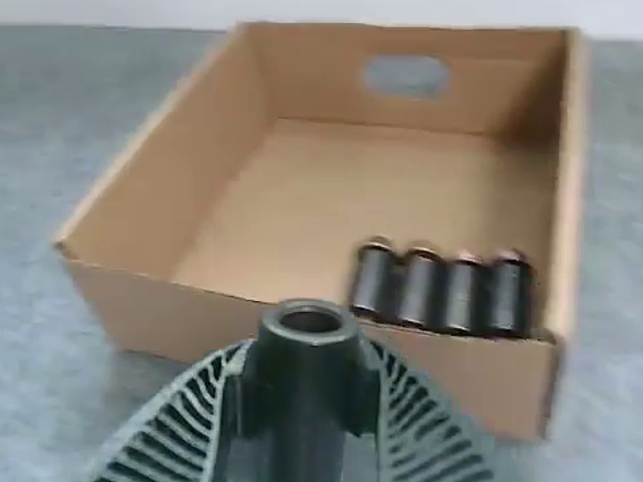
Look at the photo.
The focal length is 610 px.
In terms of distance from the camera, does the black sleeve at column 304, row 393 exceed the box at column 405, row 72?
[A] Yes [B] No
B
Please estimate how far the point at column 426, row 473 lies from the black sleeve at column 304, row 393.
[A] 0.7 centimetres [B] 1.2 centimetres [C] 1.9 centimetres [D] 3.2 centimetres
D
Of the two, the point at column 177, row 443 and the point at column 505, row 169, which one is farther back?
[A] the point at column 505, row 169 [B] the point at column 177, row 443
A
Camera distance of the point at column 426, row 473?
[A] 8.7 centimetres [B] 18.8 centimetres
A
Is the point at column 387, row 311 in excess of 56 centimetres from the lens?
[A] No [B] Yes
A
